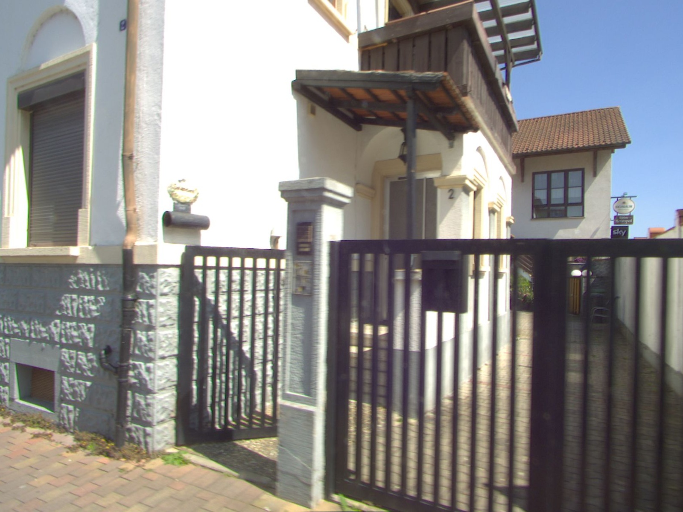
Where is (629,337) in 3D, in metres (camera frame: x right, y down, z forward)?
(6.91, 1.88, 9.87)

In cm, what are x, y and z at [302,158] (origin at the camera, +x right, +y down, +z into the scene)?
(-45, -107, 485)

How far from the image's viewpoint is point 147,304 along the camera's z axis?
3.23 metres

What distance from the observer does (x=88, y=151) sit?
371cm

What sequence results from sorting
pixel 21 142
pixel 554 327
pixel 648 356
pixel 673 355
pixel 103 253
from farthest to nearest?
pixel 554 327, pixel 648 356, pixel 673 355, pixel 21 142, pixel 103 253

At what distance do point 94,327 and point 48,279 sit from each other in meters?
0.82

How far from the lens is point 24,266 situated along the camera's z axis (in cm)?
418

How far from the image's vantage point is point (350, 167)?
5.85m

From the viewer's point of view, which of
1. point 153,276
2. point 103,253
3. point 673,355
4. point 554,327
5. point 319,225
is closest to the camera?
point 319,225

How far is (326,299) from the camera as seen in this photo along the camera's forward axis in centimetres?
254

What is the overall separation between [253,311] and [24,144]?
317cm

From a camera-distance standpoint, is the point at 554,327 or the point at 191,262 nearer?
the point at 191,262

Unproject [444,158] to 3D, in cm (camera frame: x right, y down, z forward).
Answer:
(136, -123, 551)

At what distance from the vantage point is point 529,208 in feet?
66.1

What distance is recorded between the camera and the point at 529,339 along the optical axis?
9.98 m

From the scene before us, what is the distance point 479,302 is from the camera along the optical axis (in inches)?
85.4

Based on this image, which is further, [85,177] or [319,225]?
[85,177]

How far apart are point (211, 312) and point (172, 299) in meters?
0.42

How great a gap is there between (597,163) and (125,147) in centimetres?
2047

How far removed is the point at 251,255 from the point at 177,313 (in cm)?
72

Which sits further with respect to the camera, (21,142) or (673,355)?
(673,355)

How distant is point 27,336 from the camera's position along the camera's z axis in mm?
4053

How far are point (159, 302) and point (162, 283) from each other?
0.14 meters
